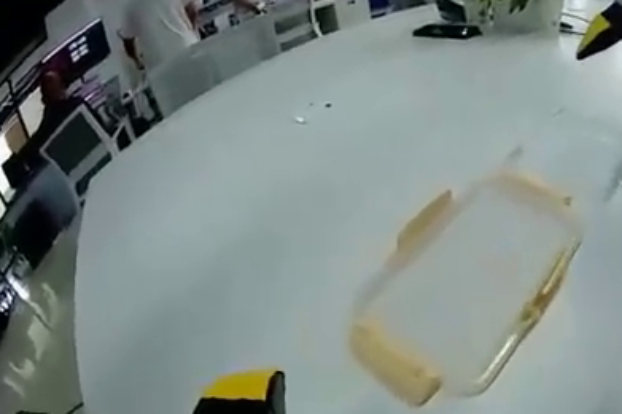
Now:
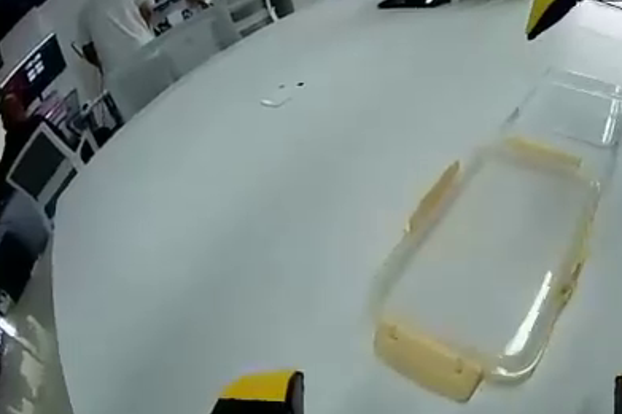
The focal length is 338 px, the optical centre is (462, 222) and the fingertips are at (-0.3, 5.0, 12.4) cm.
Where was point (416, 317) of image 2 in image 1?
[392, 327]
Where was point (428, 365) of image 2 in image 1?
[391, 367]
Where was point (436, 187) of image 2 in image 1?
[425, 212]
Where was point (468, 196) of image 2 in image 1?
[459, 224]
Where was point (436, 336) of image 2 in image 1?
[405, 345]
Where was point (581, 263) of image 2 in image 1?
[549, 294]
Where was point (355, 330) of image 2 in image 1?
[335, 332]
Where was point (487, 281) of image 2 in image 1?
[462, 300]
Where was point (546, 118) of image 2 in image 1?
[546, 157]
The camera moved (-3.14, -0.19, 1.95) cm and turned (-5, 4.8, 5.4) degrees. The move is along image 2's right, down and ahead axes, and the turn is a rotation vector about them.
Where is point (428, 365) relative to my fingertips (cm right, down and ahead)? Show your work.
Match in image 1: (391, 367)
Lens distortion: significant, but it mostly cancels in the depth
Corrected for the turn = (391, 367) rotated by (5, -4.8, -5.4) degrees = (376, 343)
Disparity in x = 376 − 428 = -52 px
Pixels from centre = 376 − 462 = -86 px
Depth = (focal length × move right − pixels from centre × move ahead) ÷ disparity = (338 × (-3.14) − (-86) × 1.95) ÷ (-52) = (-1061.32 − (-167.7)) ÷ (-52) = -893.62 ÷ (-52) = 17.2 cm
Right of the camera ≈ -1.8 cm
Down from the camera ≈ 7.8 cm
Offset = (right, down, depth) − fingertips = (-1.8, 7.8, 17.2) − (-0.3, 5.0, 12.4) = (-1.5, 2.8, 4.8) cm
Between the fingers? no
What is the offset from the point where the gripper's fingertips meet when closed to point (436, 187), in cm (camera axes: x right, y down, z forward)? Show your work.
Match in image 1: (425, 212)
Lens distortion: small
Corrected for the turn = (425, 212) rotated by (5, -4.8, -5.4) degrees = (394, 187)
Disparity in x = 394 − 436 = -42 px
Pixels from centre = 394 − 462 = -68 px
Depth = (focal length × move right − pixels from centre × move ahead) ÷ disparity = (338 × (-3.14) − (-68) × 1.95) ÷ (-42) = (-1061.32 − (-132.6)) ÷ (-42) = -928.72 ÷ (-42) = 22.1 cm
Right of the camera = (x − centre x) × depth ÷ focal length = (436 − 462) × 22.1 ÷ 338 = -1.7 cm
Down from the camera = (y − centre y) × depth ÷ focal length = (187 − 222) × 22.1 ÷ 338 = -2.3 cm
Offset = (right, down, depth) − fingertips = (-1.7, -2.3, 22.1) − (-0.3, 5.0, 12.4) = (-1.4, -7.3, 9.7) cm
Between the fingers? no
